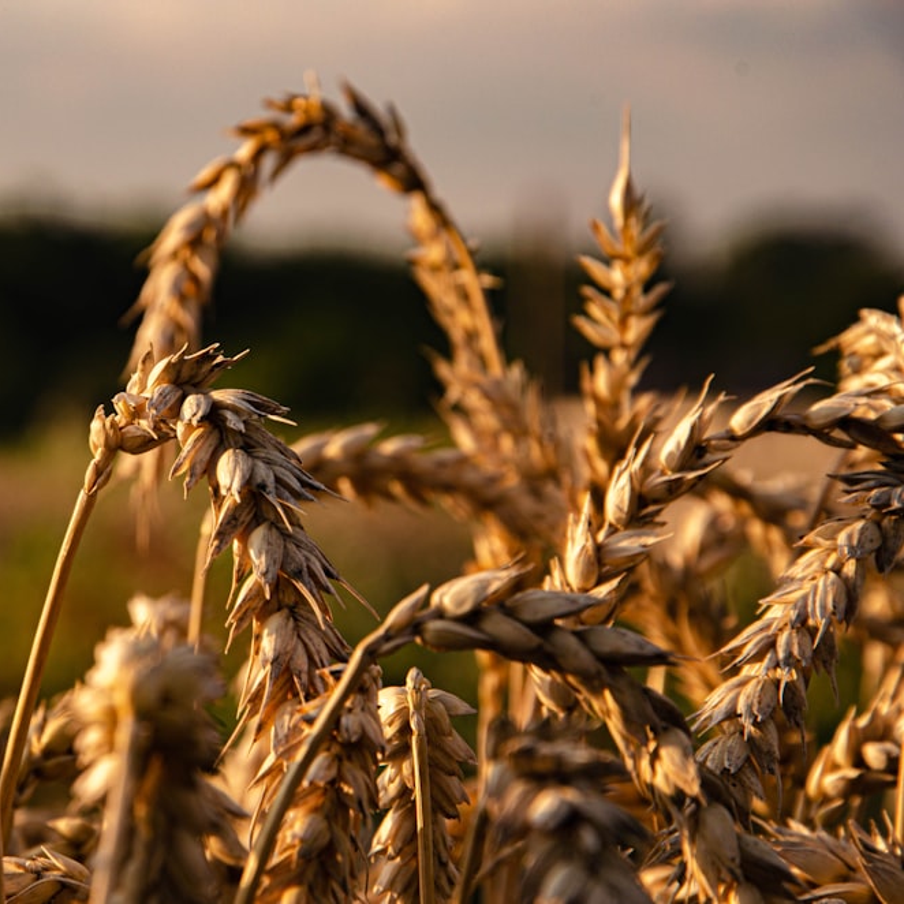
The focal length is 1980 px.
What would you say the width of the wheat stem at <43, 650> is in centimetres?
0.3 centimetres
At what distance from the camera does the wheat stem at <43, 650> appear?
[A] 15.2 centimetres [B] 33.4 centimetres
[B]
